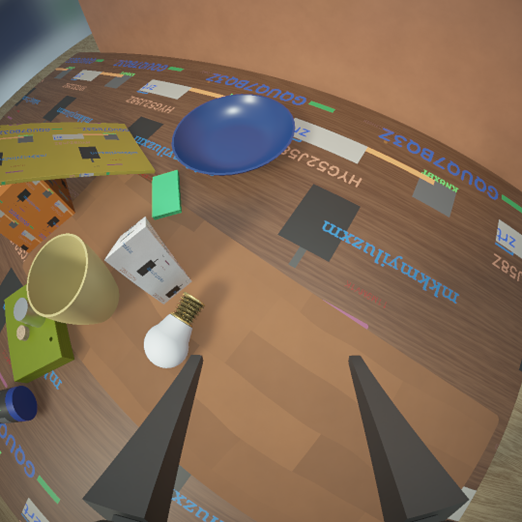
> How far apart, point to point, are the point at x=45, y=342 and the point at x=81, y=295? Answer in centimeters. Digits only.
12
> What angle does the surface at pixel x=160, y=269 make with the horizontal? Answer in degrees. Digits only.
90
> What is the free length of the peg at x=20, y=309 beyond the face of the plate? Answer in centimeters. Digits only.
3
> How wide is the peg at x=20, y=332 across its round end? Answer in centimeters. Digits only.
2
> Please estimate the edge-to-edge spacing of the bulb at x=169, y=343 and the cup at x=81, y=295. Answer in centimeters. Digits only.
6
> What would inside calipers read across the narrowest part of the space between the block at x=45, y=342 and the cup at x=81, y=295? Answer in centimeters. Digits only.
2
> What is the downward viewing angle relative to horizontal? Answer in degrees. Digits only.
66
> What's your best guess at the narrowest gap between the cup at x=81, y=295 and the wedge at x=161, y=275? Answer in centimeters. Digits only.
2
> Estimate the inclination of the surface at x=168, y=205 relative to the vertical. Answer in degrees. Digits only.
90
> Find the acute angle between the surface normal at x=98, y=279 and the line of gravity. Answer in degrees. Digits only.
85
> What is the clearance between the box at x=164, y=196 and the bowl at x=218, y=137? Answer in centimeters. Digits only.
2
